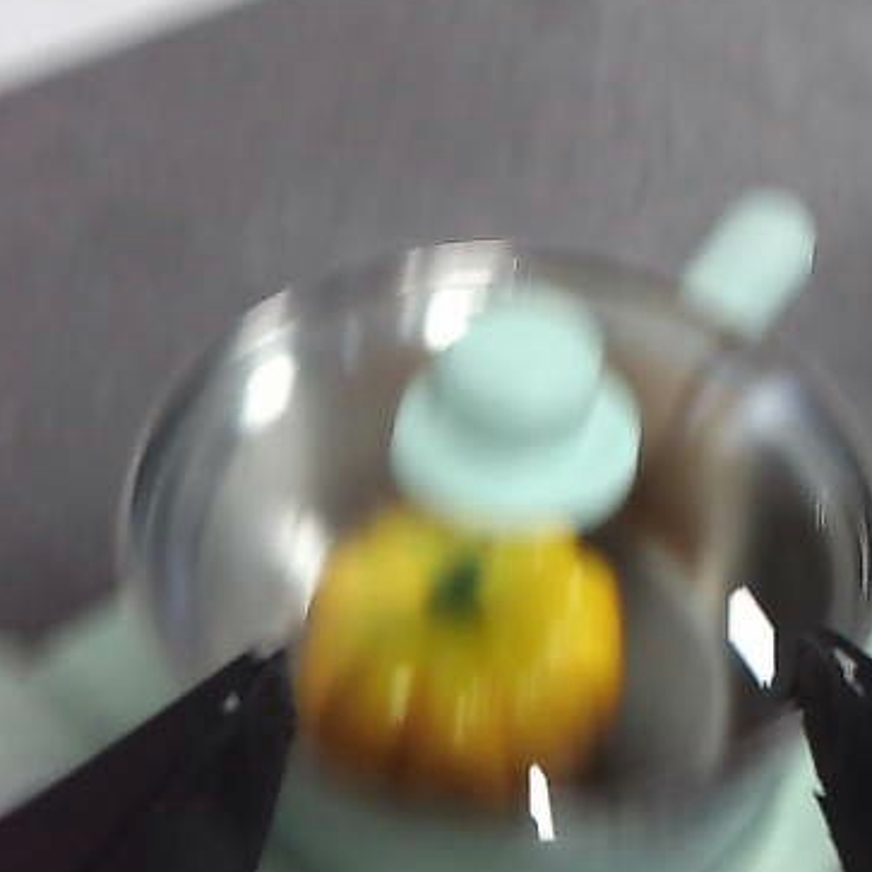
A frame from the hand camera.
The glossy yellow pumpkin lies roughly 0.116 m from the fingertips.
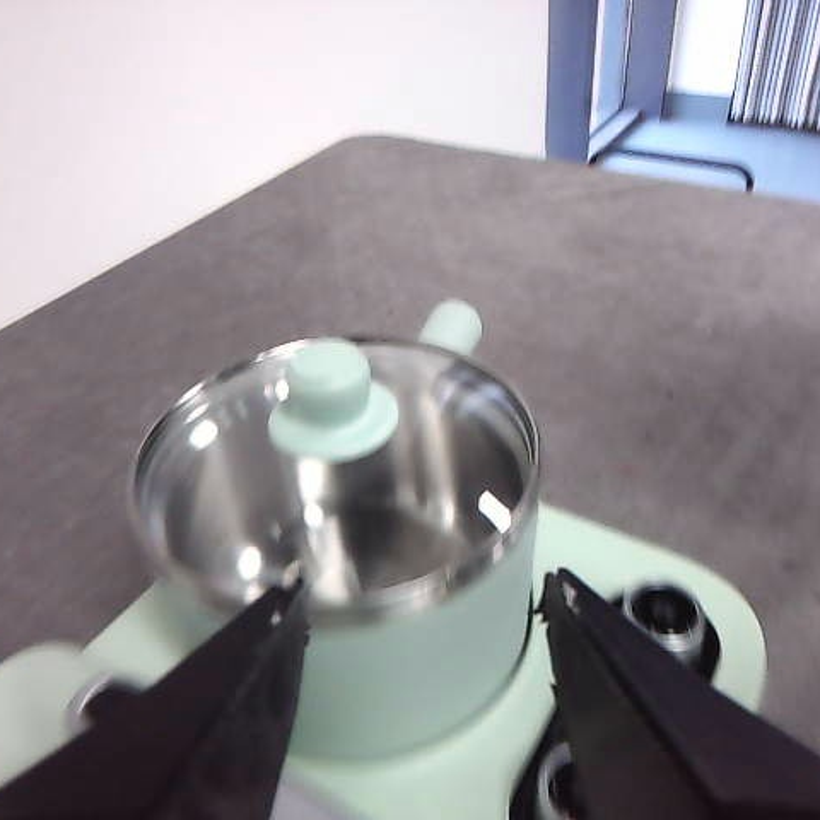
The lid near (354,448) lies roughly 0.159 m from the fingertips.
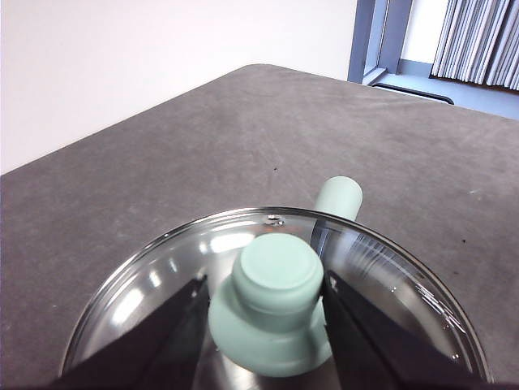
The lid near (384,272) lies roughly 0.074 m from the fingertips.
